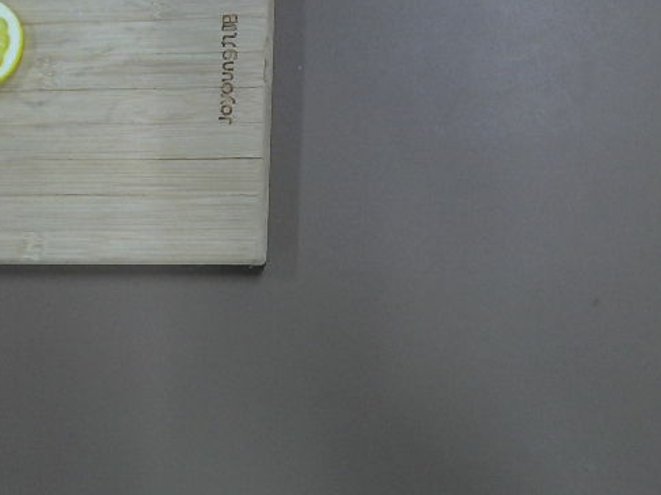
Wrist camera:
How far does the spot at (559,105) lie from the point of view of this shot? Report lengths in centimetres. ~37 centimetres
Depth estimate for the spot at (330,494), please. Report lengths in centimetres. ~38 centimetres
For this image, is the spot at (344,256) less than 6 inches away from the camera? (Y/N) N
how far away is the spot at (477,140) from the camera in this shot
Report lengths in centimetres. ~38 centimetres
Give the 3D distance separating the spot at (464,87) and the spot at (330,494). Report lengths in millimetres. ~260 millimetres
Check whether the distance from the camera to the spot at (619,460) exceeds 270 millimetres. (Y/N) Y
